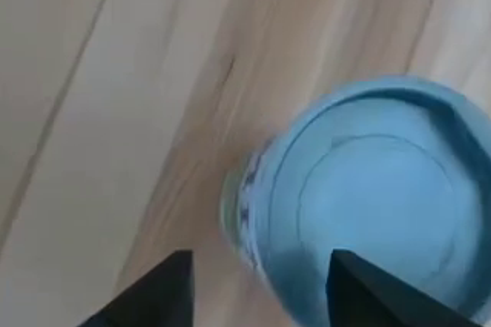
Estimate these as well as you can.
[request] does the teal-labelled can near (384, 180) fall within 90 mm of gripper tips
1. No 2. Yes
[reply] 2. Yes
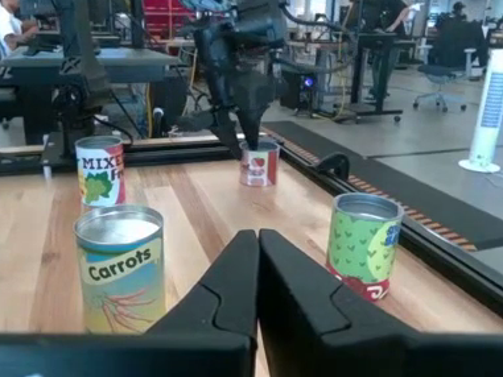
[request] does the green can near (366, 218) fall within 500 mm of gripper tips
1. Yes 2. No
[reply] 1. Yes
